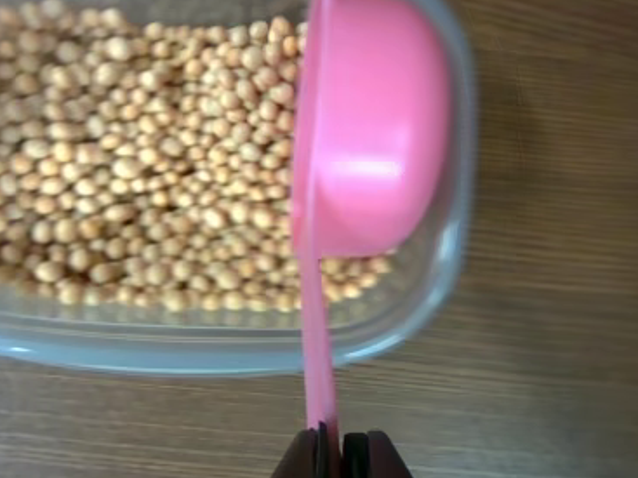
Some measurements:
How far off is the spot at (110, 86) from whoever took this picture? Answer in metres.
It's roughly 0.177 m from the lens.

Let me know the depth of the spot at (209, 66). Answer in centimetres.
Looks like 18.5 cm.

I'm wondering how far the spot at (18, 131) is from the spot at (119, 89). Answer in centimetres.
About 3.2 cm apart.

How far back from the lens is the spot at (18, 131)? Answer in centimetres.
16.7 cm.

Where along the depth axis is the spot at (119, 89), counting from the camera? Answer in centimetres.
It's about 17.9 cm away.

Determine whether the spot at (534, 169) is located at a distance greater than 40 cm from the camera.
no

